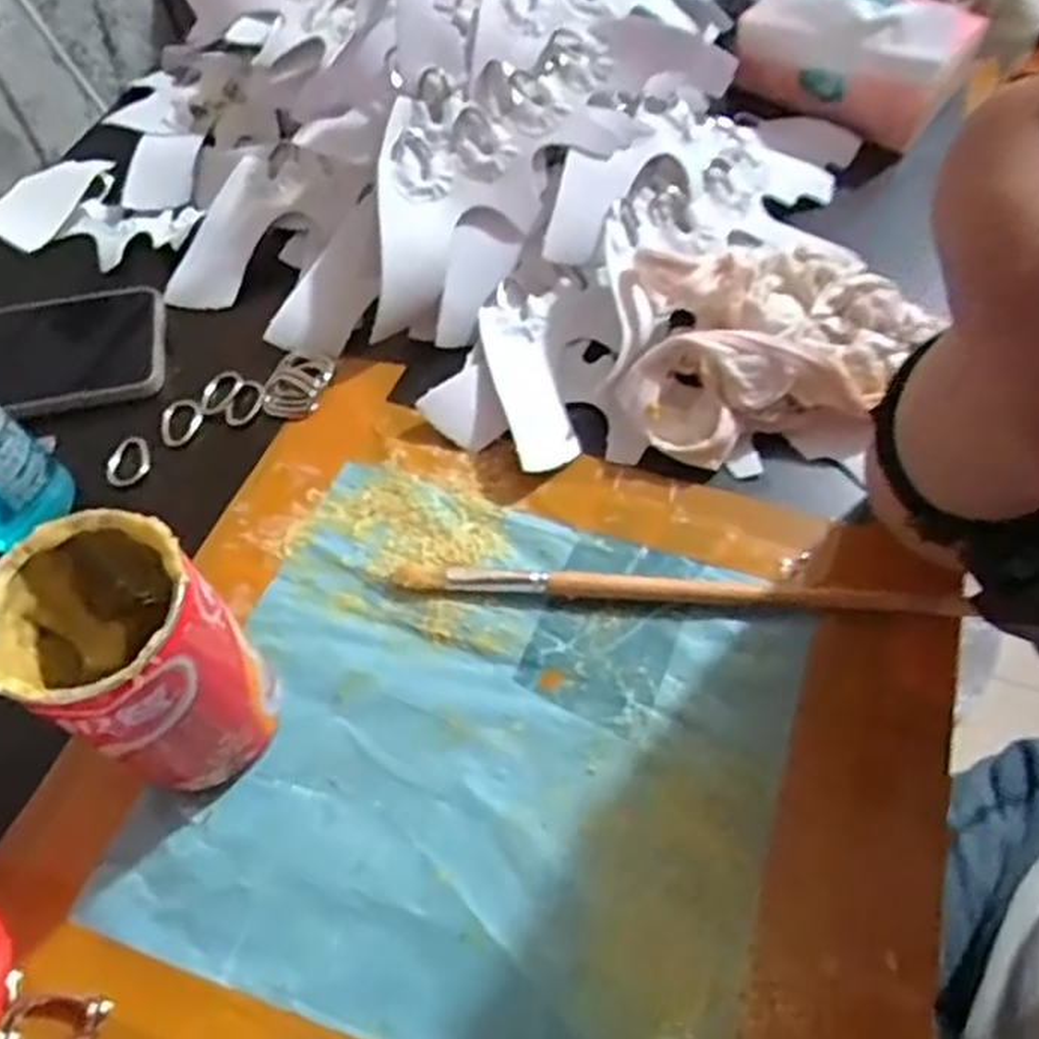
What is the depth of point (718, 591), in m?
0.383
